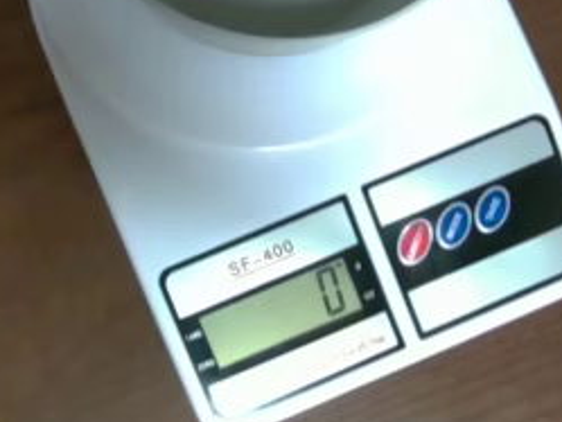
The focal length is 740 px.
(1) Looking at this photo, what's the depth of the surface at x=391, y=328? Tell me briefly.
Solution: In this image, the depth of the surface at x=391, y=328 is roughly 24.9 cm.
(2) How far do you reckon the surface at x=238, y=312 is from the surface at x=538, y=308? Tell me briefly.
Solution: The surface at x=538, y=308 lies at a distance from the surface at x=238, y=312 of about 10.3 cm.
(3) Say the depth of the surface at x=238, y=312. Tell me briefly.
Solution: The z-distance from the camera to the surface at x=238, y=312 is 24.0 cm.
(4) Report the depth value at the surface at x=44, y=396. Tell me briefly.
Solution: The surface at x=44, y=396 is at a depth of 24.7 cm.
